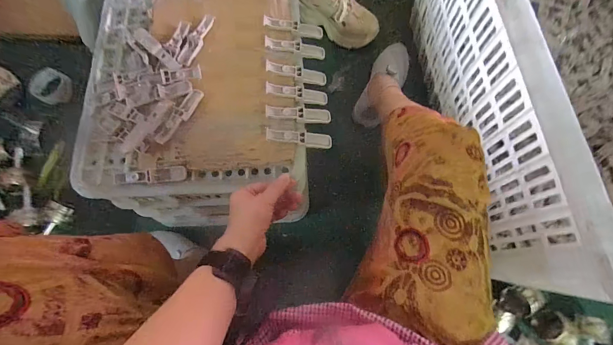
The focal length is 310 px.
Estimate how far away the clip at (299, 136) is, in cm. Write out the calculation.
Endpoints: (265, 131), (332, 144)
True size: about 9.8 cm
Size in the image = sqrt((332 - 265)^2 + (144 - 131)^2) = 68 px
Depth = focal length * true size / size in the image = 310 * 9.8 / 68 = 44.7 cm
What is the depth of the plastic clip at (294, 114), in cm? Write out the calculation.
Endpoints: (265, 110), (331, 118)
True size: about 9.7 cm
Size in the image = sqrt((331 - 265)^2 + (118 - 110)^2) = 66 px
Depth = focal length * true size / size in the image = 310 * 9.7 / 66 = 45.6 cm
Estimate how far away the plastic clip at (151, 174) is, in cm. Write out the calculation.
Endpoints: (115, 180), (187, 172)
True size: about 10.0 cm
Size in the image = sqrt((187 - 115)^2 + (180 - 172)^2) = 72 px
Depth = focal length * true size / size in the image = 310 * 10.0 / 72 = 43.1 cm
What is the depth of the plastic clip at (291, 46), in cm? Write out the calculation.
Endpoints: (264, 40), (324, 53)
True size: about 9.8 cm
Size in the image = sqrt((324 - 264)^2 + (53 - 40)^2) = 61 px
Depth = focal length * true size / size in the image = 310 * 9.8 / 61 = 49.8 cm
